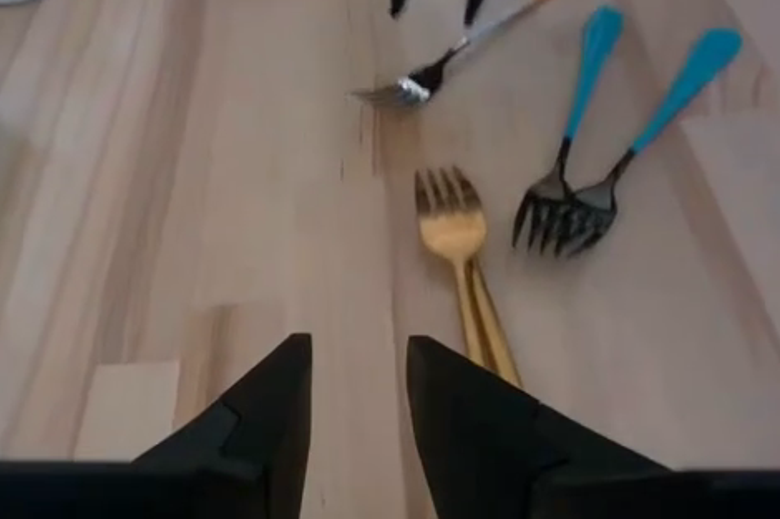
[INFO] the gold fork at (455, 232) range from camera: 221 mm
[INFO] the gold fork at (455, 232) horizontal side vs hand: right
